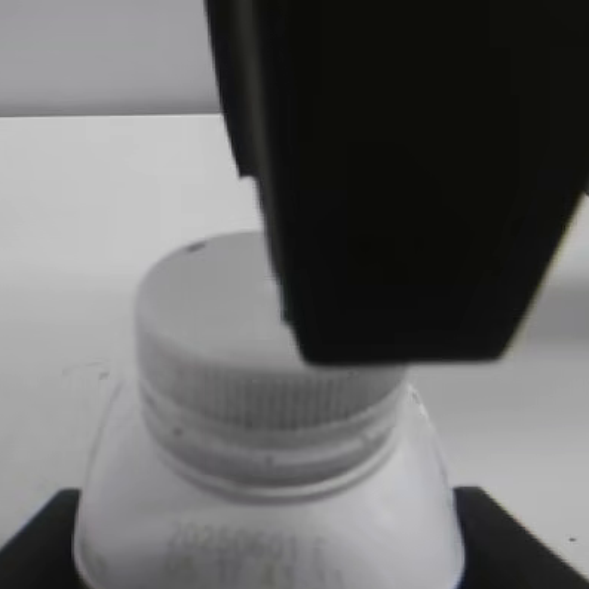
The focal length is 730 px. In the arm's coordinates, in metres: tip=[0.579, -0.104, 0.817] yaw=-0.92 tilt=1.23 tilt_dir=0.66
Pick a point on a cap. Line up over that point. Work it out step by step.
Cap: at (221, 349)
Spot straight below the gripper: (268, 547)
Error right in the image ≈ -0.005 m
Error up in the image ≈ 0.000 m
Image right, in the arm's axes = (cos(yaw), sin(yaw)) = (cos(-0.92), sin(-0.92)) = (0.606, -0.796)
Image up, in the arm's axes = (-sin(yaw), cos(yaw)) = (0.796, 0.606)
Move = error right * image right + error up * image up = -0.005 * (0.606, -0.796) + 0.000 * (0.796, 0.606) = (-0.003, 0.004) m
Target = tip + move = (0.579, -0.104) + (-0.003, 0.004) = (0.576, -0.100) m
Distance to move = sqrt((-0.003)^2 + 0.004^2) = 0.005 m
Already lined up (within 0.02 m)? 0.005 < 0.02, so yes
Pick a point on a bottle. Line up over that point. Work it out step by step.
Bottle: at (266, 571)
Spot straight below the gripper: (268, 547)
Error right in the image ≈ 0.000 m
Error up in the image ≈ -0.016 m
Image right, in the arm's axes = (cos(yaw), sin(yaw)) = (cos(-0.92), sin(-0.92)) = (0.606, -0.796)
Image up, in the arm's axes = (-sin(yaw), cos(yaw)) = (0.796, 0.606)
Move = error right * image right + error up * image up = 0.000 * (0.606, -0.796) + (-0.016) * (0.796, 0.606) = (-0.013, -0.010) m
Target = tip + move = (0.579, -0.104) + (-0.013, -0.010) = (0.566, -0.114) m
Distance to move = sqrt((-0.013)^2 + (-0.010)^2) = 0.016 m
Already lined up (within 0.02 m)? 0.016 < 0.02, so yes
